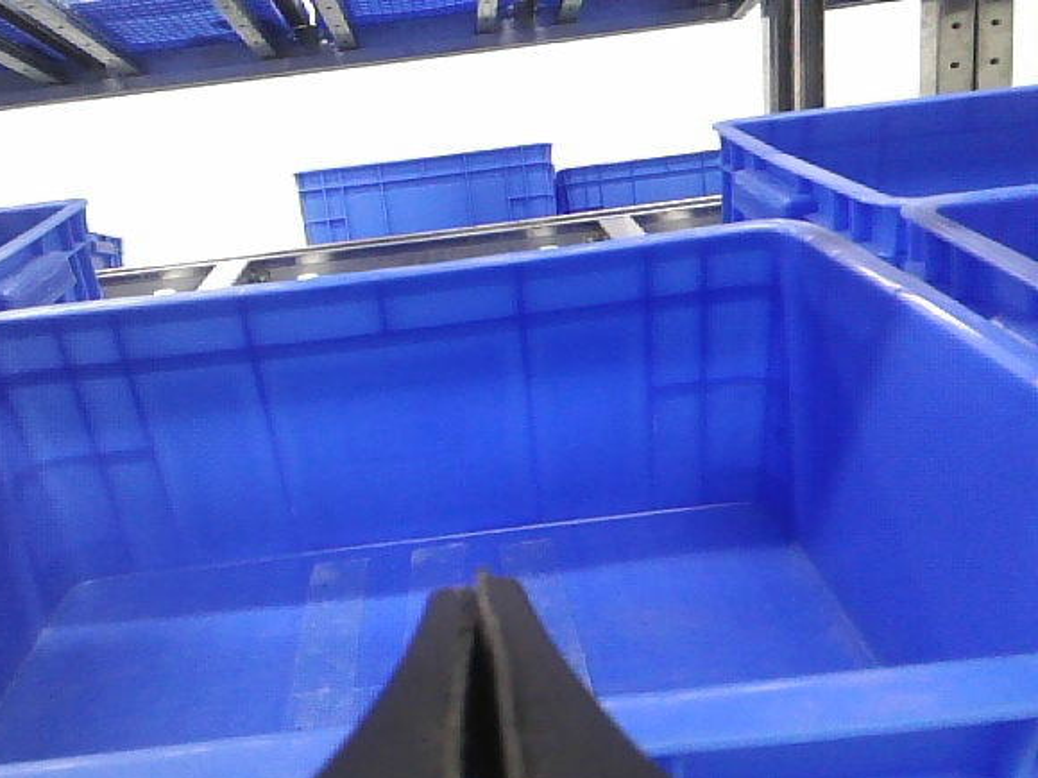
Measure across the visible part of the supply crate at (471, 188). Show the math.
True size: about 39.3 cm
Edge pixels: (303, 209), (554, 179)
Size in pixels = sqrt((554 - 303)^2 + (209 - 179)^2) = 253 px
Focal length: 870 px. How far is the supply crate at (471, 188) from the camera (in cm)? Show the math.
Distance = focal length * true size / size in pixels = 870 * 39.3 / 253 = 135.1 cm
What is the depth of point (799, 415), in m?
0.432
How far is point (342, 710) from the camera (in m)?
0.385
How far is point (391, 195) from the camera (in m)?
1.359
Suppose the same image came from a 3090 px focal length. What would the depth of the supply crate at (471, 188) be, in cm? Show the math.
Distance = focal length * true size / size in pixels = 3090 * 39.3 / 253 = 480.0 cm
